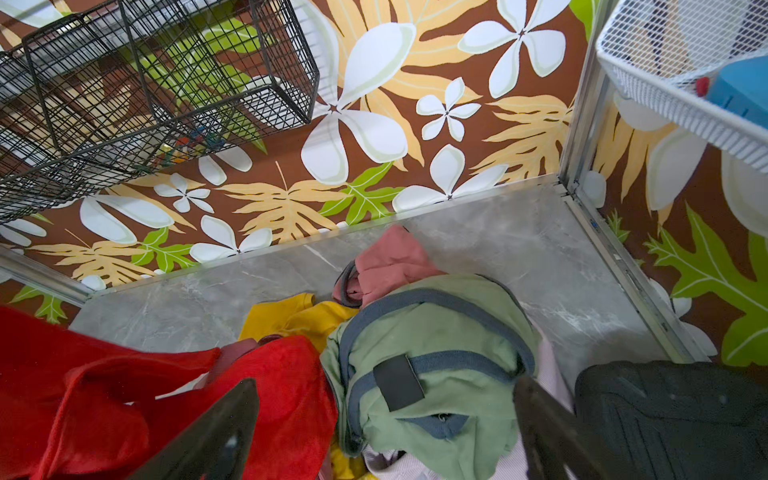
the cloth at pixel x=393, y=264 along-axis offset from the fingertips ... 0.285m
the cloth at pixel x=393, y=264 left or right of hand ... right
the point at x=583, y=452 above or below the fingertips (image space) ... below
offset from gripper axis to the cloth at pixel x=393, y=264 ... right: 0.019m and down: 0.127m
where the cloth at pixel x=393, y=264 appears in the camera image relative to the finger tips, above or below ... above
